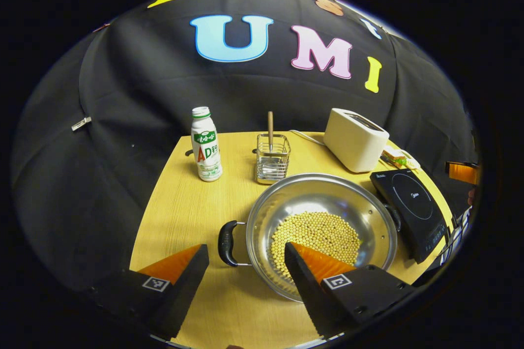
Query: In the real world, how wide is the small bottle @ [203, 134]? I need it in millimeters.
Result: approximately 56 mm
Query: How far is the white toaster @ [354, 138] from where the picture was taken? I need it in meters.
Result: approximately 0.378 m
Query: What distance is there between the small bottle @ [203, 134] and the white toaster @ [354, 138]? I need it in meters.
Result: approximately 0.426 m
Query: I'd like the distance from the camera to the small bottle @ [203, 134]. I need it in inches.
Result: approximately 12.1 in
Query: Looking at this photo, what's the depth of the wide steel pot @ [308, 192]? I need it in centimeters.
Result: approximately 29.1 cm
